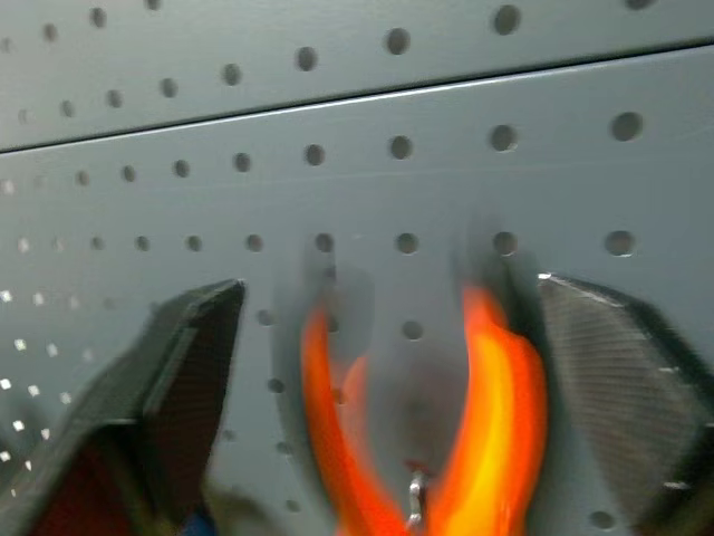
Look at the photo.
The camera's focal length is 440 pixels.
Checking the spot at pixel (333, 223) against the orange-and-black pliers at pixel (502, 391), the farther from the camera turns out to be the spot at pixel (333, 223).
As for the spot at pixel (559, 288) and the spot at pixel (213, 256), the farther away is the spot at pixel (213, 256).
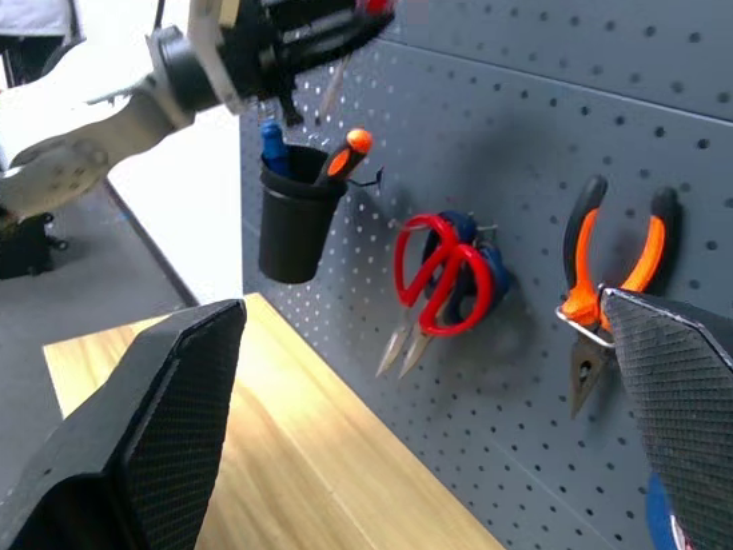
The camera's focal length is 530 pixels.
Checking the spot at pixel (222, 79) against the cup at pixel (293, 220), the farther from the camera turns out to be the cup at pixel (293, 220).
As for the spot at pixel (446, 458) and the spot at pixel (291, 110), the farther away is the spot at pixel (446, 458).
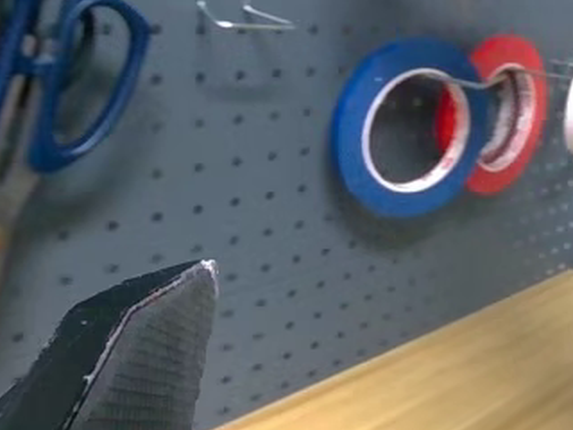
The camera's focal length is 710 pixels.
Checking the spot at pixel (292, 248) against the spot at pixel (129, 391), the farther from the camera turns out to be the spot at pixel (292, 248).
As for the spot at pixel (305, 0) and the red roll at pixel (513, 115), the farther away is the red roll at pixel (513, 115).
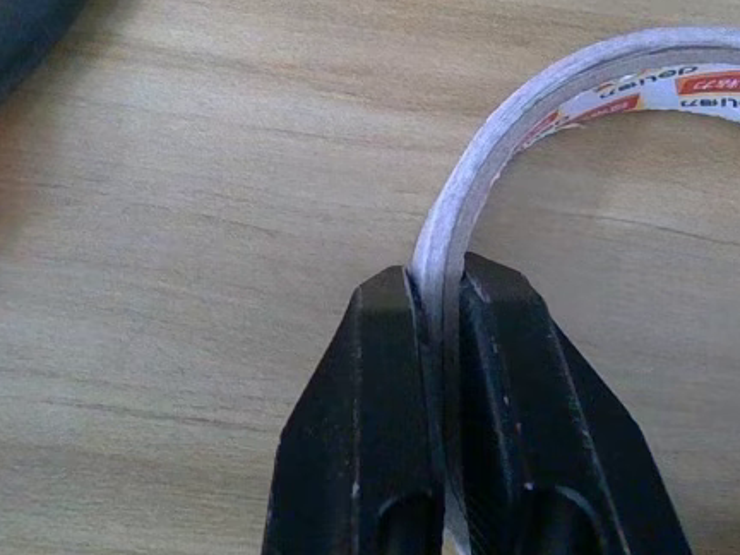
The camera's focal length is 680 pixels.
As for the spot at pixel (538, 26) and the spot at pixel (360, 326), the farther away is the spot at pixel (538, 26).
